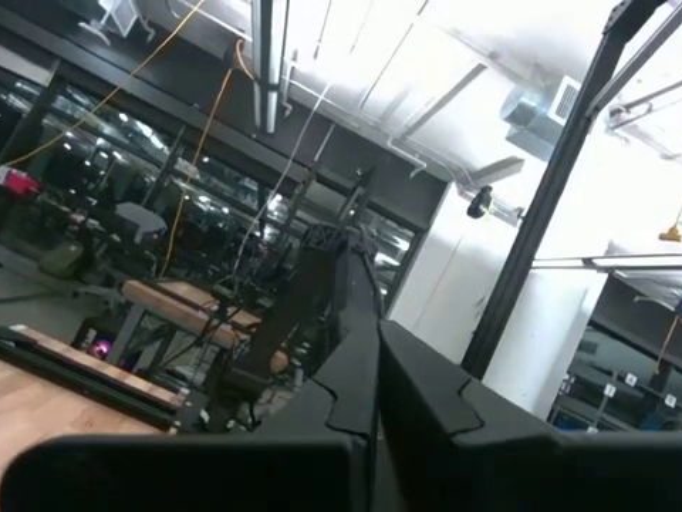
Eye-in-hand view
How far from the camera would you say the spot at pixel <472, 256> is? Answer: About 517.5 cm.
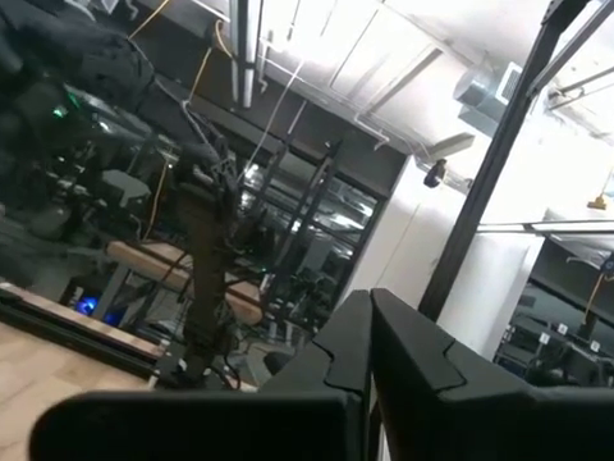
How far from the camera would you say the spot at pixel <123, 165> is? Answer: About 465.6 cm.
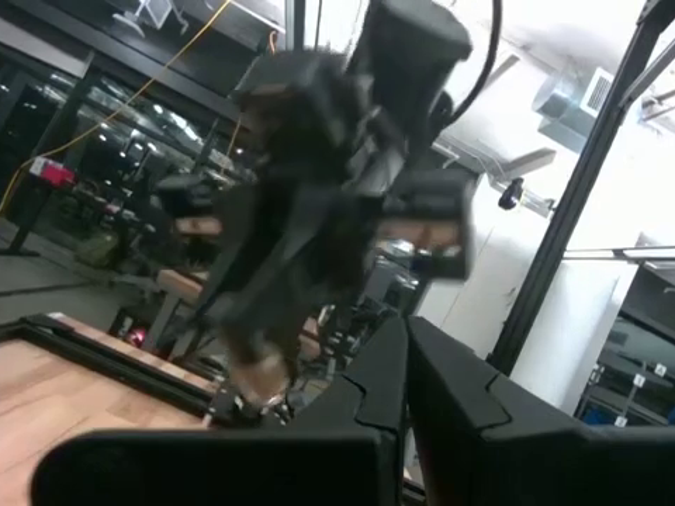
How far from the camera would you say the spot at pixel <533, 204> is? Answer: About 497.8 cm.
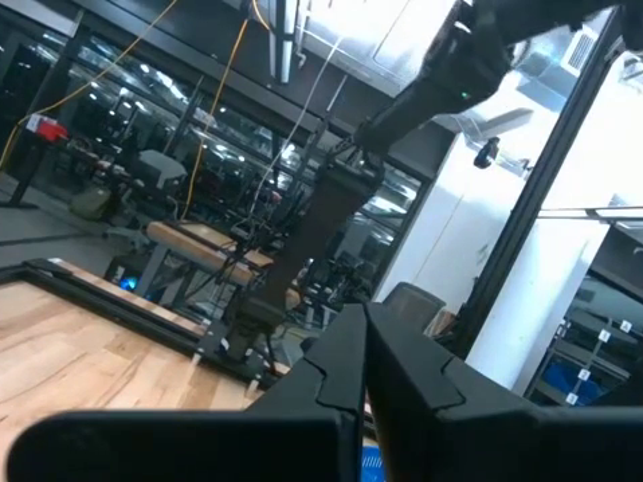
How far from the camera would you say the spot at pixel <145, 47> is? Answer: About 468.4 cm.
